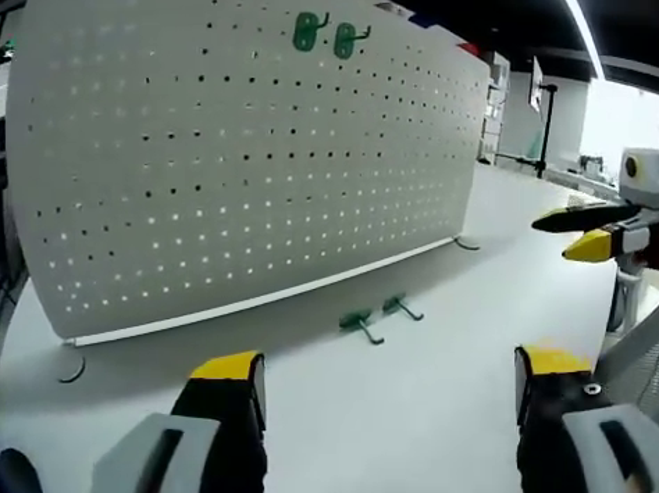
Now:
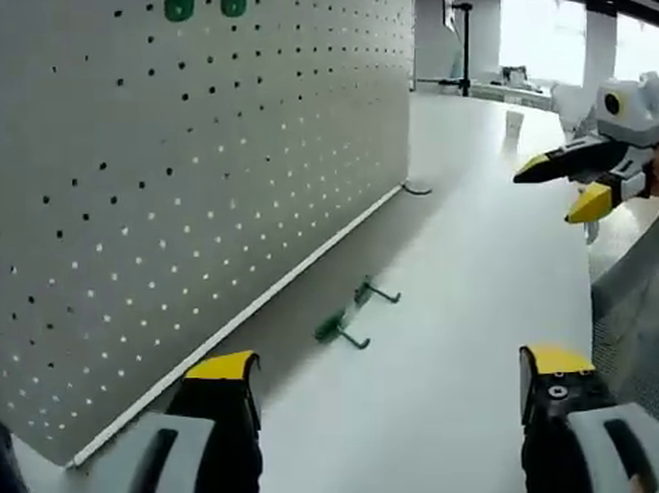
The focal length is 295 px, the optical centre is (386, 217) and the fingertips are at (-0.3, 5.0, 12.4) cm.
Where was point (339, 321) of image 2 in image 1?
[364, 319]
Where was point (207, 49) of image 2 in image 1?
[318, 77]
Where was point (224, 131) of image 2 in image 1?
[314, 143]
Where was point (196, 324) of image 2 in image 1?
[227, 286]
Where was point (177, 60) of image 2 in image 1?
[295, 78]
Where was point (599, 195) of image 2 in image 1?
[598, 237]
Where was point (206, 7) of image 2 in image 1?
[323, 46]
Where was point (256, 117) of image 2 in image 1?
[341, 141]
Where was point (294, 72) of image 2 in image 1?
[380, 114]
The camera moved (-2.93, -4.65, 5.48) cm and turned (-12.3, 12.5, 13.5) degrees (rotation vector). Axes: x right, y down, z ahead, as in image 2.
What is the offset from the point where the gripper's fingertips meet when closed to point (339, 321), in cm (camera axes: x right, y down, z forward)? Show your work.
Match in image 1: (364, 319)
Lens distortion: small
Corrected for the turn = (364, 319) rotated by (12.3, -12.5, -13.5) degrees = (317, 264)
Parallax in y = 264 − 321 = -57 px
Pixels from centre = 264 − 217 = 47 px
Depth = (focal length × move down − pixels from centre × move ahead) ÷ parallax = (295 × (-4.65) − 47 × 5.48) ÷ (-57) = (-1371.75 − 257.56) ÷ (-57) = -1629.31 ÷ (-57) = 28.6 cm
Right of the camera ≈ -4.8 cm
Down from the camera ≈ 10.7 cm
Offset = (right, down, depth) − fingertips = (-4.8, 10.7, 28.6) − (-0.3, 5.0, 12.4) = (-4.5, 5.7, 16.2) cm
Between the fingers? no
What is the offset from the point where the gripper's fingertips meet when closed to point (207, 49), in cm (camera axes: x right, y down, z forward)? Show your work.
Match in image 1: (318, 77)
Lens distortion: too large to triangulate
Estimated depth ≈ 17.2 cm
Right of the camera ≈ -14.1 cm
Down from the camera ≈ -13.3 cm
Offset = (right, down, depth) − fingertips = (-14.1, -13.3, 17.2) − (-0.3, 5.0, 12.4) = (-13.8, -18.3, 4.8) cm
Between the fingers? no
